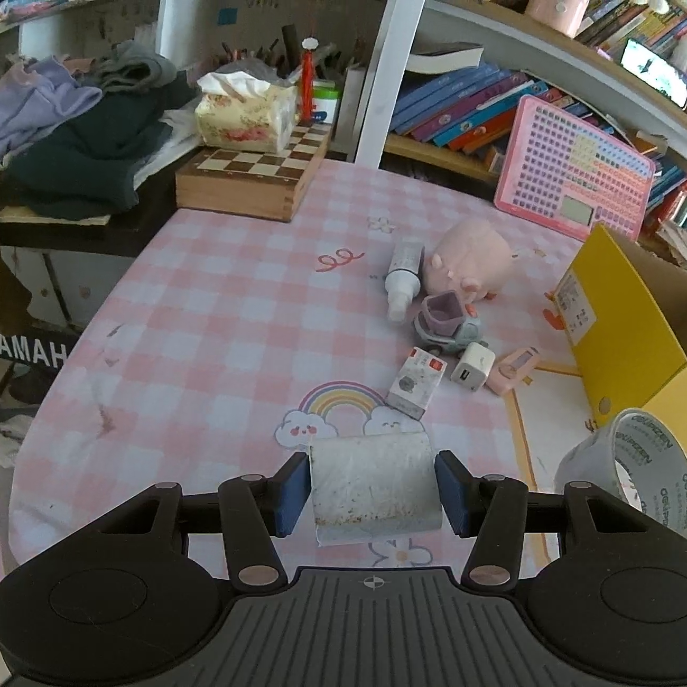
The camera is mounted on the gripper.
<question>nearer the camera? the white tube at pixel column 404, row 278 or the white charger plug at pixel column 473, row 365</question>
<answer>Closer: the white charger plug</answer>
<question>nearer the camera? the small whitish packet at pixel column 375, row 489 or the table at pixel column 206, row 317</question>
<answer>Closer: the small whitish packet</answer>
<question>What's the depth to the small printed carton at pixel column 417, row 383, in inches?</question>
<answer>Approximately 11.7 inches.</answer>
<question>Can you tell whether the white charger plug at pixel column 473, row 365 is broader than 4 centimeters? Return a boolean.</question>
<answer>False</answer>
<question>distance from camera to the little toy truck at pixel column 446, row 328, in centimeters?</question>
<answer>Estimated at 32.2 centimeters.</answer>
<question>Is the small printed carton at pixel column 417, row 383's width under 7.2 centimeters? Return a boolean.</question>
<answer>True</answer>
